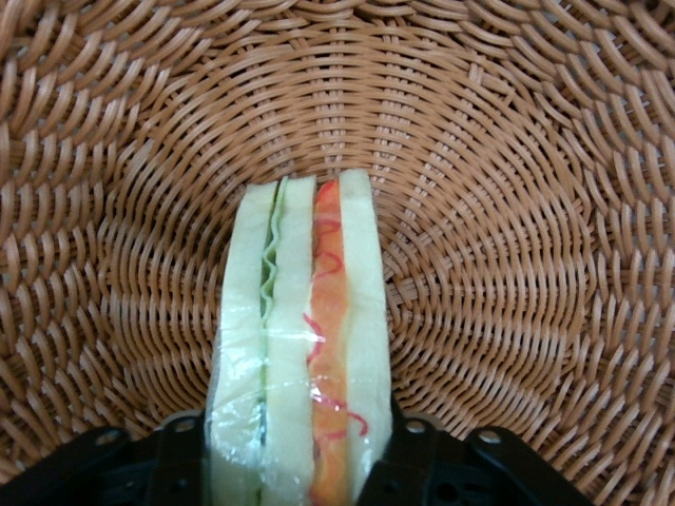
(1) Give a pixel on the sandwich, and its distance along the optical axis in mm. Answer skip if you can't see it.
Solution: (300, 359), 111 mm
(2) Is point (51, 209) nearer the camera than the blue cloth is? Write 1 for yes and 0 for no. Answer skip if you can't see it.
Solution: skip
